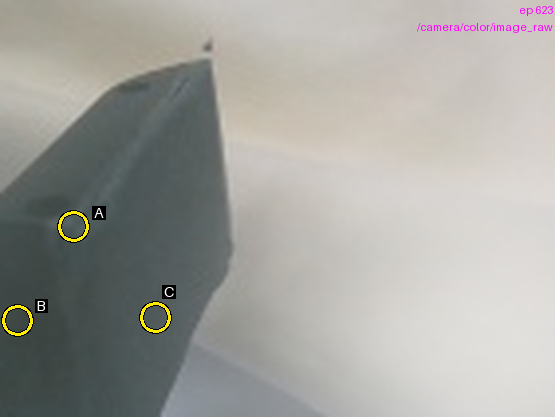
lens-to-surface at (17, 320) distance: 3.2 in.
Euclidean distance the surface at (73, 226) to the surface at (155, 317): 0.7 in.
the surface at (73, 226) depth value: 3.1 in.
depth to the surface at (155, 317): 3.7 in.
